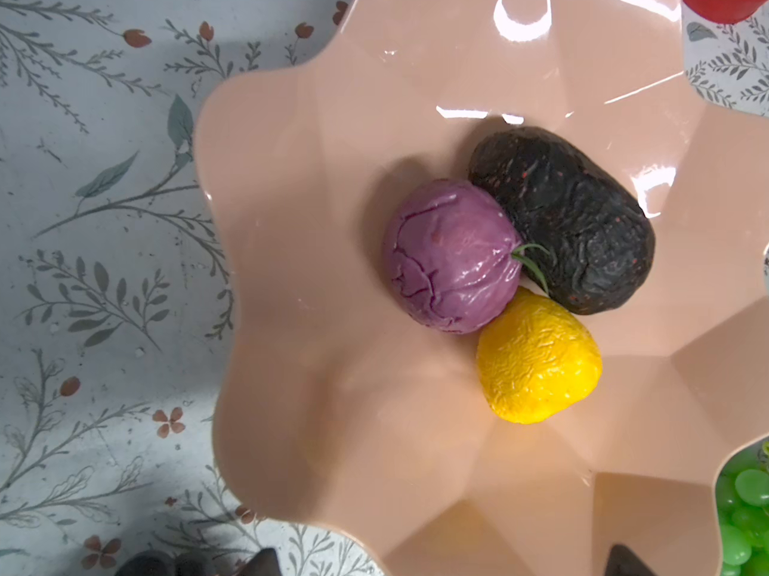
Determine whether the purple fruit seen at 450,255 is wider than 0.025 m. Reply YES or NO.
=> YES
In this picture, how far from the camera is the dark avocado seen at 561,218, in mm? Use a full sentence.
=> From where the picture was taken, the dark avocado seen at 561,218 is about 160 mm away.
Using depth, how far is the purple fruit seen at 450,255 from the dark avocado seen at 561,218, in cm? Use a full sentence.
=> Between the purple fruit seen at 450,255 and the dark avocado seen at 561,218, the distance is 5.0 cm.
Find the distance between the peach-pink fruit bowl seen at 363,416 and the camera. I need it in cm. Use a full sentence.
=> The depth of the peach-pink fruit bowl seen at 363,416 is 16.7 cm.
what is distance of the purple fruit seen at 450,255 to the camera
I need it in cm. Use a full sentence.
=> The purple fruit seen at 450,255 appears at a camera distance of 14.5 cm.
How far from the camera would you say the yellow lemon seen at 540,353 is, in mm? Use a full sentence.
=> From the viewpoint of this photo, the yellow lemon seen at 540,353 is 158 mm away.
